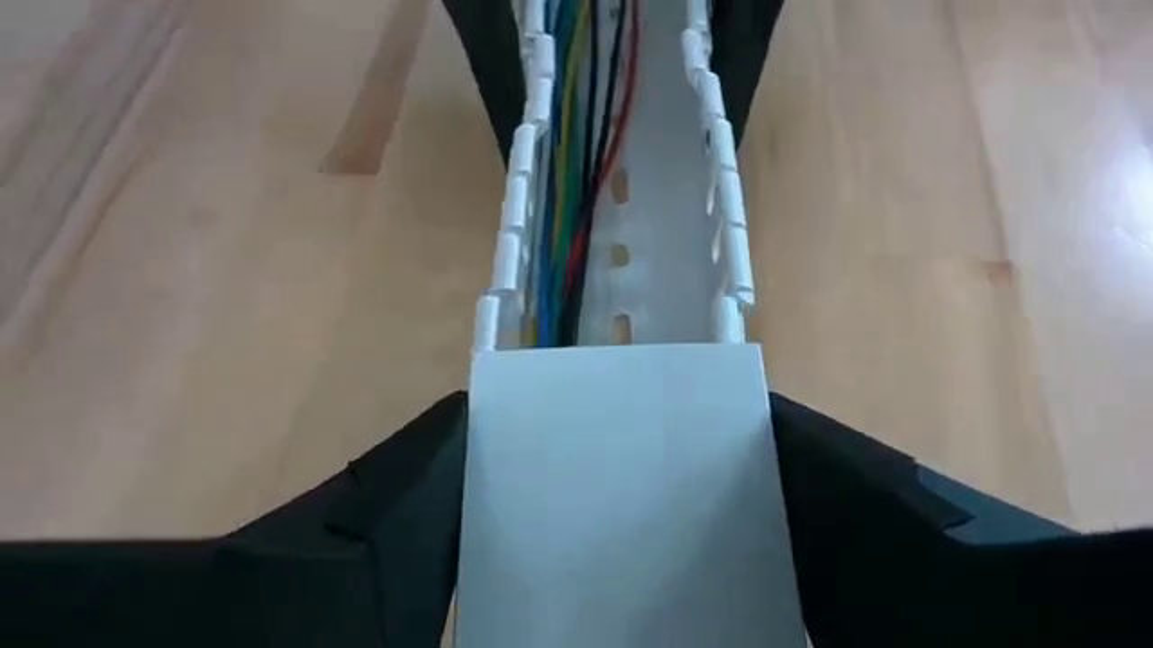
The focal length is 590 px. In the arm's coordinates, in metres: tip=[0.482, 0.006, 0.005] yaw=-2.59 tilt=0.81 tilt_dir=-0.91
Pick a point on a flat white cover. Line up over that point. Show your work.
Flat white cover: at (620, 470)
Spot straight below the gripper: (632, 425)
Gap right in the image ≈ -0.002 m
Gap up in the image ≈ -0.011 m
Image right, in the arm's axes = (cos(yaw), sin(yaw)) = (cos(-2.59), sin(-2.59)) = (-0.852, -0.524)
Image up, in the arm's axes = (-sin(yaw), cos(yaw)) = (0.524, -0.852)
Move = gap right · image right + gap up · image up = -0.002 · (-0.852, -0.524) + (-0.011) · (0.524, -0.852) = (-0.004, 0.010) m
Target = tip + move = (0.482, 0.006) + (-0.004, 0.010) = (0.478, 0.016) m
Length of the move = √((-0.004)² + 0.010²) = 0.011 m
Already lined up (within 0.02 m)? 0.011 < 0.02, so yes
